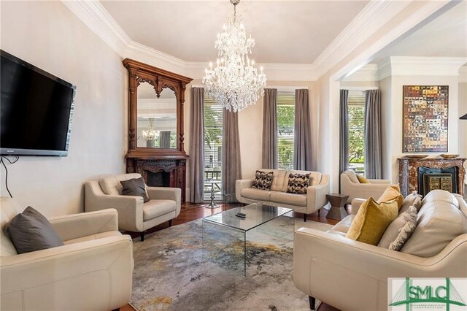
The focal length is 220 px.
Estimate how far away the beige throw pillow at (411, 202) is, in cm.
184.5
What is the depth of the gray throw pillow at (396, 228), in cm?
146.7
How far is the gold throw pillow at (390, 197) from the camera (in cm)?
206.2
